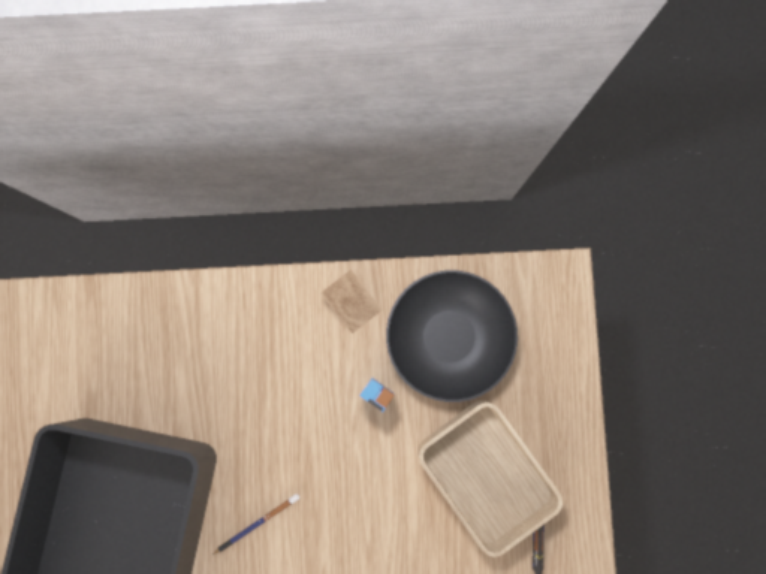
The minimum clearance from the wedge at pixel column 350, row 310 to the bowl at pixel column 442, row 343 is 3 cm.
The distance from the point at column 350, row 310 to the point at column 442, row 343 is 12 cm.
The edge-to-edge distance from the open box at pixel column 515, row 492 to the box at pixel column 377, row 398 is 6 cm.
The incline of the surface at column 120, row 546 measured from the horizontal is 0°.
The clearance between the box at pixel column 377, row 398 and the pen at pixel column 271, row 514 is 15 cm.
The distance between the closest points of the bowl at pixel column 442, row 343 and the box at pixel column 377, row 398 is 2 cm.
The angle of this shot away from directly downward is 5°.
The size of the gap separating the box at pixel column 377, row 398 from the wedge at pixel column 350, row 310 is 6 cm.
